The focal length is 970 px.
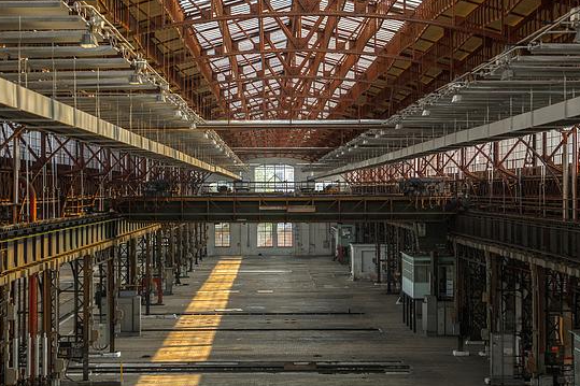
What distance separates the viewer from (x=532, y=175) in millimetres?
43836

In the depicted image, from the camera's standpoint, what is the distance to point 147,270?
50862 mm

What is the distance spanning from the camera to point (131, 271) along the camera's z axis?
149 feet

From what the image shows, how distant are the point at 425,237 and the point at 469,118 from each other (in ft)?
23.6

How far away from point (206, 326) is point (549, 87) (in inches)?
946

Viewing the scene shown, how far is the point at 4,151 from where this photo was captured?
130 ft

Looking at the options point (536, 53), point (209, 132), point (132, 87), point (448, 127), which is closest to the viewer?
point (536, 53)

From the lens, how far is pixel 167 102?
29.4 meters

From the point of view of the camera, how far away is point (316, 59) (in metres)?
50.1

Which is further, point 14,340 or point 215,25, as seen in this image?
point 215,25

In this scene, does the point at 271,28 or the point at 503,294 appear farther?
the point at 271,28

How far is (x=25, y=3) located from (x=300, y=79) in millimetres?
38633

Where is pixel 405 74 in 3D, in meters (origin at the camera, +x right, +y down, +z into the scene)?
(6.34, -6.52, 53.20)

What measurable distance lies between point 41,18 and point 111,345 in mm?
22310

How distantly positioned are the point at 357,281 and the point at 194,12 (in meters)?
31.6

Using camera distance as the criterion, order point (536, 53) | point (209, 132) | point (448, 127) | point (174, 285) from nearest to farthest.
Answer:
point (536, 53) → point (448, 127) → point (209, 132) → point (174, 285)

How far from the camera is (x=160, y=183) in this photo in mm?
45972

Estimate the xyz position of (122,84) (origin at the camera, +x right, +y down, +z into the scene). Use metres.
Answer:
(-4.40, -2.85, 25.15)

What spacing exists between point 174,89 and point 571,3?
23.0 meters

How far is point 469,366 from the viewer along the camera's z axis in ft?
116

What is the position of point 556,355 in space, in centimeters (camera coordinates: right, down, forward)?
(814, 496, 2979)

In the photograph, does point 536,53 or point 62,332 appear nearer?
point 536,53

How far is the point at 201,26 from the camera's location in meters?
46.2
